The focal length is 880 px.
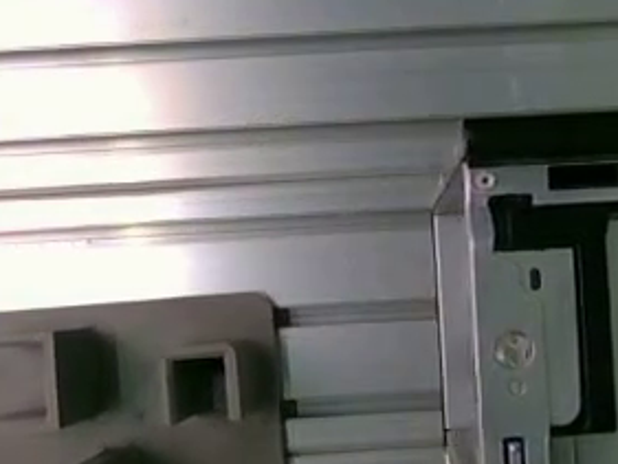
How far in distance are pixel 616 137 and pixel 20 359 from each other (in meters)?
0.27

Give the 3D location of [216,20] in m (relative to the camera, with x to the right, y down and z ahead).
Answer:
(-0.039, -0.092, 0.392)

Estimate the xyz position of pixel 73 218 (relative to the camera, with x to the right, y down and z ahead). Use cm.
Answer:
(-10.1, -0.5, 39.3)

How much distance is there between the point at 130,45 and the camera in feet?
1.30

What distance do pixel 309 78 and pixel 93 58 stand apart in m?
0.10

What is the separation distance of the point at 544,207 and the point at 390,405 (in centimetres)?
18.6

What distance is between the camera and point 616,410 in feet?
0.70

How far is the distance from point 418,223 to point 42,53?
0.18m

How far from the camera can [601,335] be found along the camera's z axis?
0.673 ft

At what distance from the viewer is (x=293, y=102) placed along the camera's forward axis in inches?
15.23

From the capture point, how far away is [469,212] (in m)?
0.21

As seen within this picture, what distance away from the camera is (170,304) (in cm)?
38.0

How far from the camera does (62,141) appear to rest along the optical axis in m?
0.40

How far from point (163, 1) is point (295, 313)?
149mm

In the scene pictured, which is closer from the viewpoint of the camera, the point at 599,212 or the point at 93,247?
the point at 599,212

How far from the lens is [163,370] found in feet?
1.11

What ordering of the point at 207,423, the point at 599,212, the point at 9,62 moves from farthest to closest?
the point at 9,62, the point at 207,423, the point at 599,212

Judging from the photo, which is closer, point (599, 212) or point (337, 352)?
point (599, 212)

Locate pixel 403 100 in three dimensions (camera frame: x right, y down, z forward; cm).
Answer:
(4.2, -5.8, 38.2)

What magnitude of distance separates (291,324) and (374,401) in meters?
0.05

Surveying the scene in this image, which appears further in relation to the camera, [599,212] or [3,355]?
[3,355]

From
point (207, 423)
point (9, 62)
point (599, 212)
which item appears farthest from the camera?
point (9, 62)

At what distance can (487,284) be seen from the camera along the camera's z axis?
20.6 cm
